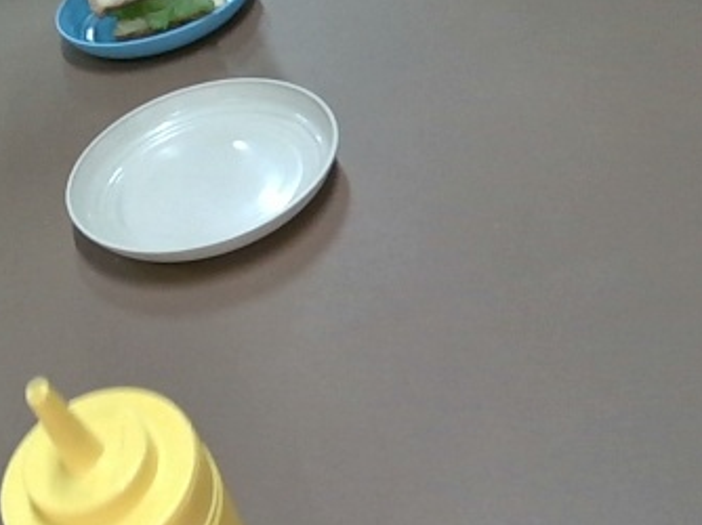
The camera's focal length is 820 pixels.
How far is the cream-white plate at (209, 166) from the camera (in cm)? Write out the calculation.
Actual size ≈ 19.8 cm
Opposite edges: (69, 215), (337, 126)
Apparent size = sqrt((337 - 69)^2 + (215 - 126)^2) = 282 px
Distance from the camera = focal length * actual size / apparent size = 820 * 19.8 / 282 = 57.6 cm
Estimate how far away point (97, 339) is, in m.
0.513
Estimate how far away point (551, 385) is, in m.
0.414
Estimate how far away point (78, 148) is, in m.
0.666
